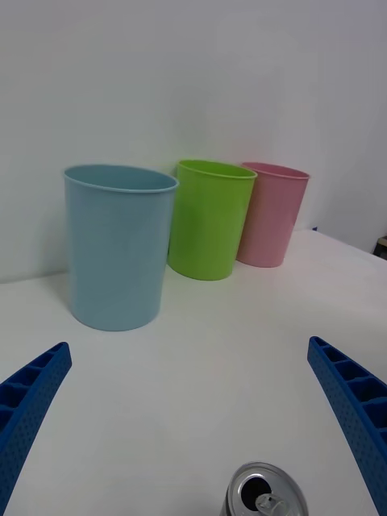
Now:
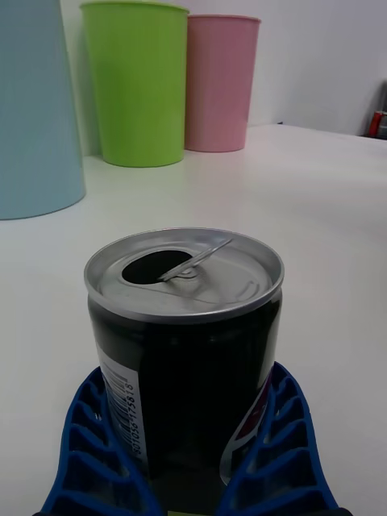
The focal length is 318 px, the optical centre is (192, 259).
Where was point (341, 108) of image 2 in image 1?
[372, 214]
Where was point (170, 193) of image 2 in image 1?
[225, 318]
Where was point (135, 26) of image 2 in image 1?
[217, 189]
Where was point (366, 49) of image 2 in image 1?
out of view
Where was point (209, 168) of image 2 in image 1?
[254, 288]
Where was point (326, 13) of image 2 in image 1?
[364, 146]
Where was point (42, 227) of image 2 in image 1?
[136, 344]
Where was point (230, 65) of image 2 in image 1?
[282, 208]
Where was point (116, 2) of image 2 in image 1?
[207, 174]
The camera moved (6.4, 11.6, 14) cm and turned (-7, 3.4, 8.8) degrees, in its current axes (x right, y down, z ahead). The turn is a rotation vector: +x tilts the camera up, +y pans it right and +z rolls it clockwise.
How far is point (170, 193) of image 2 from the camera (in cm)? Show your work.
Same point in image 1: (225, 318)
Lens distortion: small
With the camera's turn undone = (225, 318) rotated by (7, -3.4, -8.8) degrees = (211, 274)
Disparity in y = 274 - 193 = 81 px
Pixels from centre = 274 - 259 = 15 px
Depth = (focal length * move down - pixels from centre * move ahead) / disparity = (318 * 11.6 - 15 * 14) / 81 = (3688.8 - 210) / 81 = 3478.8 / 81 = 42.9 cm
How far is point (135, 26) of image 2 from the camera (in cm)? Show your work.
Same point in image 1: (217, 189)
Lens distortion: small
With the camera's turn undone = (217, 189) rotated by (7, -3.4, -8.8) degrees = (184, 146)
Disparity in y = 146 - 26 = 120 px
Pixels from centre = 146 - 259 = -113 px
Depth = (focal length * move down - pixels from centre * move ahead) / disparity = (318 * 11.6 - (-113) * 14) / 120 = (3688.8 - (-1582)) / 120 = 5270.8 / 120 = 43.9 cm
